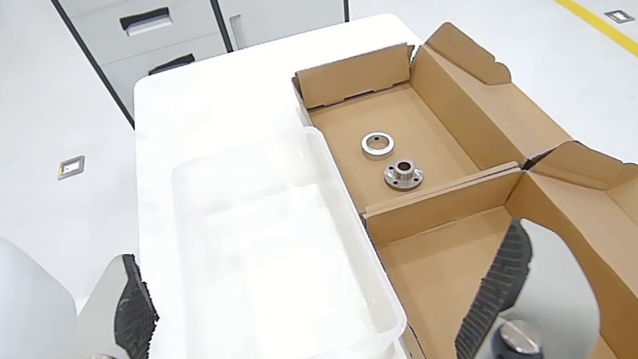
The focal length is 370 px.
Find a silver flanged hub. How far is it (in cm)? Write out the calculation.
Location: (404, 173)
Endpoints: (385, 181), (421, 169)
Apparent span = sqrt((421 - 385)^2 + (181 - 169)^2) = 38 px
Actual span ≈ 5.4 cm
Distance = focal length * actual span / apparent span = 370 * 5.4 / 38 = 52.6 cm
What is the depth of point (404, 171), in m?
0.526
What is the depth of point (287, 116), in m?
0.645
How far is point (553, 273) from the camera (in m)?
0.081
